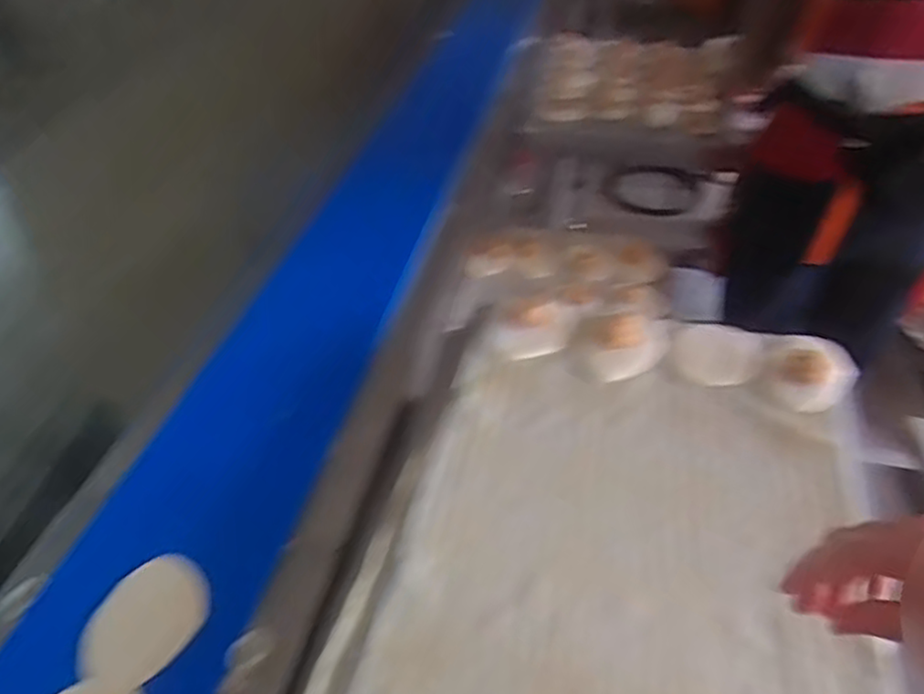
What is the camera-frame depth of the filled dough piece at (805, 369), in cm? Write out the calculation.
Edge pixels: (763, 374), (859, 374)
Actual size parallel to the image plane ≈ 10.3 cm
Apparent size = 859 - 763 = 96 px
Focal length ≈ 680 px
Depth = focal length * actual size / apparent size = 680 * 10.3 / 96 = 73.0 cm
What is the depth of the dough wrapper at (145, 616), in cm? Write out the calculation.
Edge pixels: (186, 557), (63, 693)
Actual size parallel to the image plane ≈ 16.7 cm
Apparent size = sqrt((186 - 63)^2 + (693 - 557)^2) = 183 px
Depth = focal length * actual size / apparent size = 680 * 16.7 / 183 = 62.1 cm
